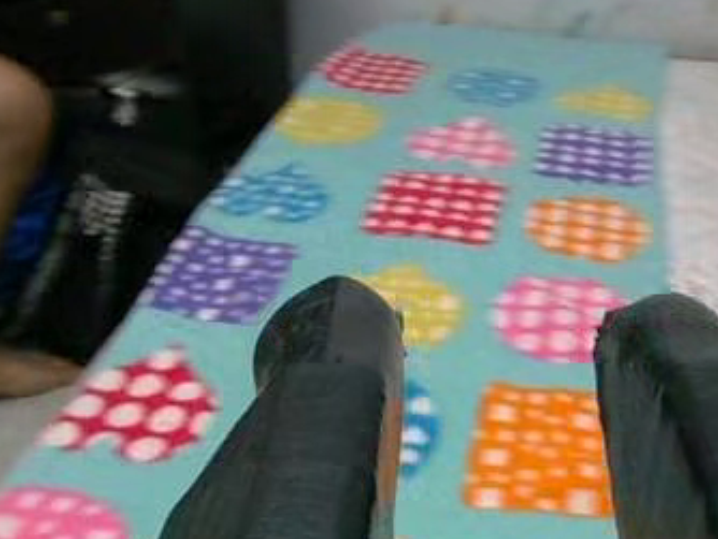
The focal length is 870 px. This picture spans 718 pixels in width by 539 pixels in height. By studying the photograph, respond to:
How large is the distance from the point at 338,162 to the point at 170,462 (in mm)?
460

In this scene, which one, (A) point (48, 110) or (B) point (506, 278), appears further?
(A) point (48, 110)

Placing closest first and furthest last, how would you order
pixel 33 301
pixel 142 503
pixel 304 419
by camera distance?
pixel 304 419
pixel 142 503
pixel 33 301

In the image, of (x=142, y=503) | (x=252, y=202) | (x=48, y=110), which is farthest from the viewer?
(x=48, y=110)

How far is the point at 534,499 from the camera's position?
565 mm

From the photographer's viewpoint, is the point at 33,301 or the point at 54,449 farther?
the point at 33,301

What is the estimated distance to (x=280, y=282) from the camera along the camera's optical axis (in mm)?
791

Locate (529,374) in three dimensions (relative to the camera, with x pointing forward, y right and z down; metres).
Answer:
(0.676, 0.134, 0.083)

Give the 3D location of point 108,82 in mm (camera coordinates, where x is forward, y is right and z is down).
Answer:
(1181, -326, -245)

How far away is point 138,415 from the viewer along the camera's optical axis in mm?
651

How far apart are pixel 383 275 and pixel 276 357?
2.341 feet

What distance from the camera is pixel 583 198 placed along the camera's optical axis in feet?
2.98

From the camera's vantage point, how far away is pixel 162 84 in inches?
46.16

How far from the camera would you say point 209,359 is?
0.70 meters

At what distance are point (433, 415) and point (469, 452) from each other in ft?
0.15

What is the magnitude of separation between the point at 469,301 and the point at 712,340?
680mm

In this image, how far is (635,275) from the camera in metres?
0.79

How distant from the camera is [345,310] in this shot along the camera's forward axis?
0.09m

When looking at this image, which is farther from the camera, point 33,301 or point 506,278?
point 33,301

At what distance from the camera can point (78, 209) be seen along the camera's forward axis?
1201 millimetres

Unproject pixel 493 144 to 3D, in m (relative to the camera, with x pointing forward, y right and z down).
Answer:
(1.013, 0.157, -0.145)

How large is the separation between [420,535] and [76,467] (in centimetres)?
24.0

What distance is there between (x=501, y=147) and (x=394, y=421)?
95.5cm
